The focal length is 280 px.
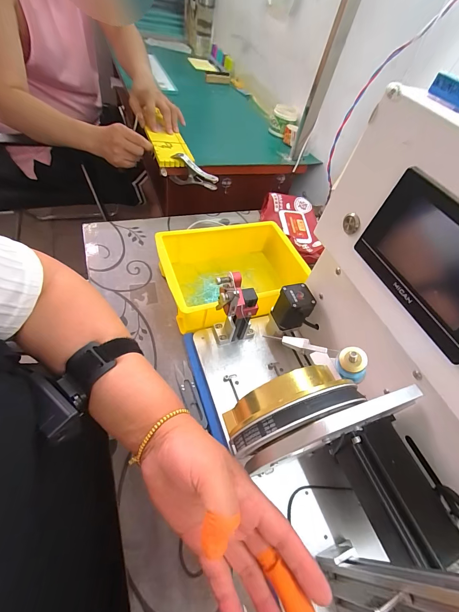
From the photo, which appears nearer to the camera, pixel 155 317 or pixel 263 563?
pixel 263 563

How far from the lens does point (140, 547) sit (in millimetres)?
294

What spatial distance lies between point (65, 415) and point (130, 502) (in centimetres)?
14.3

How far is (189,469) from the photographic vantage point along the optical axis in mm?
204

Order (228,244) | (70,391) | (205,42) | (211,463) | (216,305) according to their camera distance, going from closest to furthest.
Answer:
(211,463), (70,391), (216,305), (228,244), (205,42)

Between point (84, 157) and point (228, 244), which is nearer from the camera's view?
point (228, 244)

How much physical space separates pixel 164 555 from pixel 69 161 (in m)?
1.056

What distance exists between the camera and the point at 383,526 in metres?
0.263

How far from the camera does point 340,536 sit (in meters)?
0.312

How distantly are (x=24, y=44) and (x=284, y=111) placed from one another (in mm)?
663

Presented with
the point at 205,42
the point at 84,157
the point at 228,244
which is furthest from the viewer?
the point at 205,42

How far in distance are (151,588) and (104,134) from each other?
763 millimetres

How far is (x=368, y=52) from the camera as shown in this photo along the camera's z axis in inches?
23.46

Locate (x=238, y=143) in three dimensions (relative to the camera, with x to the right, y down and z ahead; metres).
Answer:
(0.043, -0.752, 1.311)

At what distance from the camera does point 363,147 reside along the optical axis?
262 millimetres

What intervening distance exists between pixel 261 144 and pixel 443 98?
3.881 ft

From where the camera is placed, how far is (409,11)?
21.85 inches

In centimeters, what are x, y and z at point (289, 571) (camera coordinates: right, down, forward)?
(4.5, 19.8, 21.1)

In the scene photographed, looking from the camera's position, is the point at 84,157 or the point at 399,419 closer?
the point at 399,419

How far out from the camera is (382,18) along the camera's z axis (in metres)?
0.549

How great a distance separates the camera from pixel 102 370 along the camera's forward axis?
0.269 meters

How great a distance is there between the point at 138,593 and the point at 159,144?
30.36 inches

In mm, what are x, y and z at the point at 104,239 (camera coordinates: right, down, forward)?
(-250, -133, 566)
